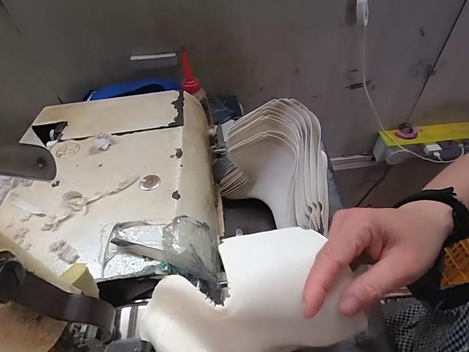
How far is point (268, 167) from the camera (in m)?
0.326
